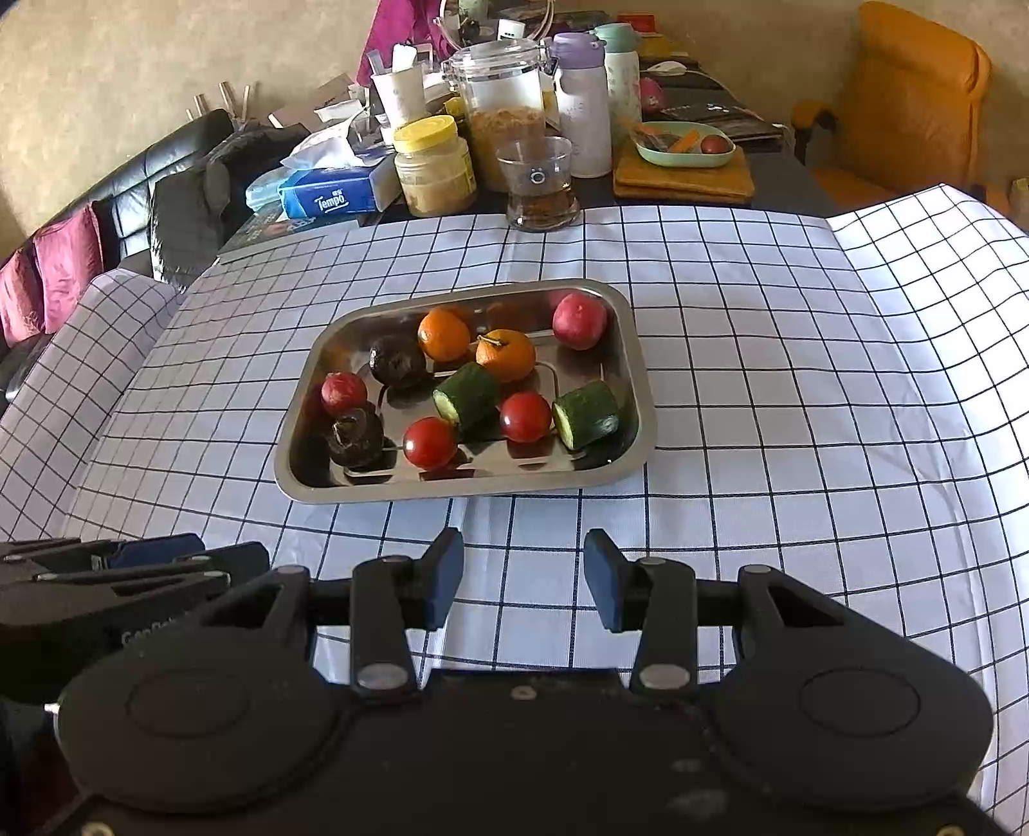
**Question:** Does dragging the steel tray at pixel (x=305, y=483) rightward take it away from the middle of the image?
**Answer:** No.

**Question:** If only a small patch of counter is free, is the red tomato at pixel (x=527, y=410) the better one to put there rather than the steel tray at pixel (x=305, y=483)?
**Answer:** Yes.

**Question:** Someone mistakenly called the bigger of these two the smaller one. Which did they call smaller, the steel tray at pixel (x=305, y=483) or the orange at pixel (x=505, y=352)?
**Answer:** The steel tray.

